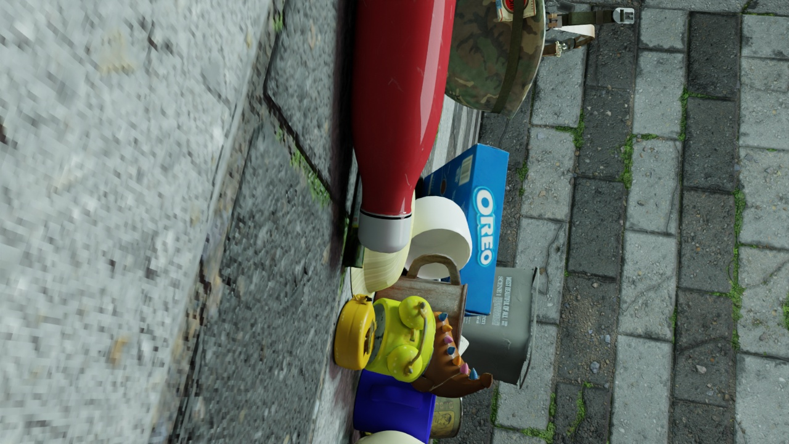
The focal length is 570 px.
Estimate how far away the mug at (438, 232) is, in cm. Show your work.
Edges: (436, 195), (436, 279)
Actual span ≈ 10.7 cm
Span in the image = 279 − 195 = 84 px
Depth = focal length × actual span / span in the image = 570 × 10.7 / 84 = 72.6 cm
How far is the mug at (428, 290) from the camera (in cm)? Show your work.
Edges: (374, 295), (460, 346)
Actual span ≈ 12.1 cm
Span in the image = √((460 − 374)² + (346 − 295)²) = 100 px
Depth = focal length × actual span / span in the image = 570 × 12.1 / 100 = 69.0 cm
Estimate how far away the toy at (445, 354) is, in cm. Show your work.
Edges: (445, 312), (421, 391)
Actual span ≈ 8.7 cm
Span in the image = √((445 − 421)² + (391 − 312)²) = 83 px
Depth = focal length × actual span / span in the image = 570 × 8.7 / 83 = 59.7 cm
